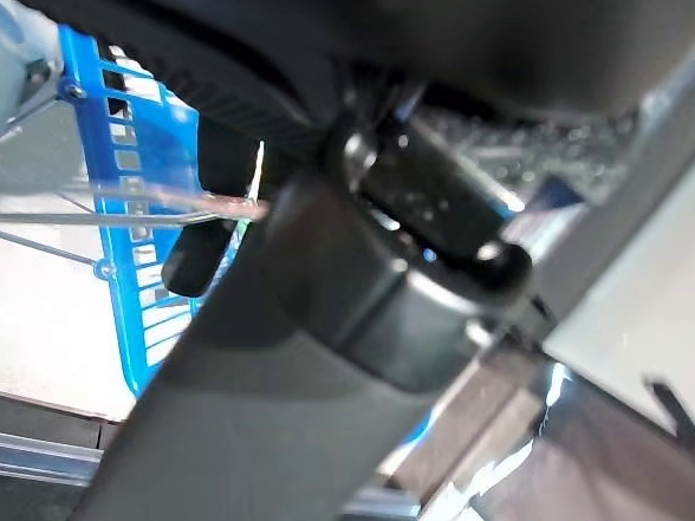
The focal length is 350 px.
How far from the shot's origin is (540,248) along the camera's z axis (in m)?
0.699

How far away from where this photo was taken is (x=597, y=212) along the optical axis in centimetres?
72.2

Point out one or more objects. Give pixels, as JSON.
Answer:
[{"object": "blue basket wall", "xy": [102, 171]}]

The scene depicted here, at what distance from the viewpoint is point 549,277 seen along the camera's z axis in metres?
0.739

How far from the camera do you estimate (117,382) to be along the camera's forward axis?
1.890ft
